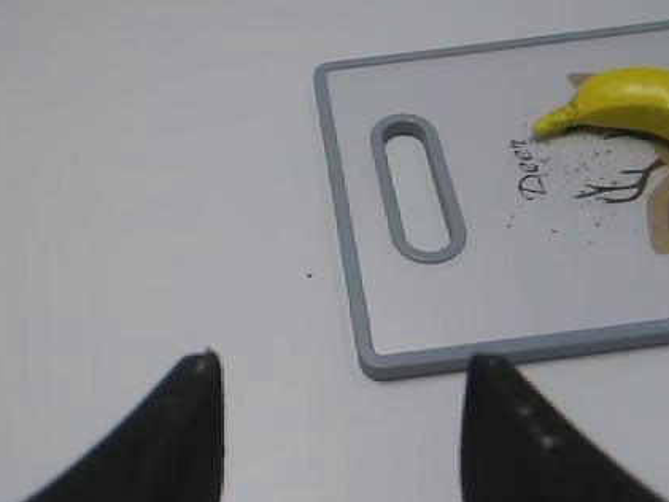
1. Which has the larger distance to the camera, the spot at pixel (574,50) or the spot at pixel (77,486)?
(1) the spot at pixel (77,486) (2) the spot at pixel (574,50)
(2) the spot at pixel (574,50)
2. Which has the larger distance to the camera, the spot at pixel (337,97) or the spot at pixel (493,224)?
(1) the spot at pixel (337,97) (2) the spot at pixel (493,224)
(1) the spot at pixel (337,97)
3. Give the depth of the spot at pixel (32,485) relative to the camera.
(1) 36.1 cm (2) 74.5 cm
(1) 36.1 cm
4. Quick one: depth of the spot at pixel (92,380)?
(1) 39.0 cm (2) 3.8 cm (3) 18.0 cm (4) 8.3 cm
(1) 39.0 cm
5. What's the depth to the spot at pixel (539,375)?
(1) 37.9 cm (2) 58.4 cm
(1) 37.9 cm
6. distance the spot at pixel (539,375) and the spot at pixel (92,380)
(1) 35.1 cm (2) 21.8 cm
(2) 21.8 cm
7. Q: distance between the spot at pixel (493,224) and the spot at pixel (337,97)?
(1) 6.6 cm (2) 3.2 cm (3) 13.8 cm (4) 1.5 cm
(3) 13.8 cm
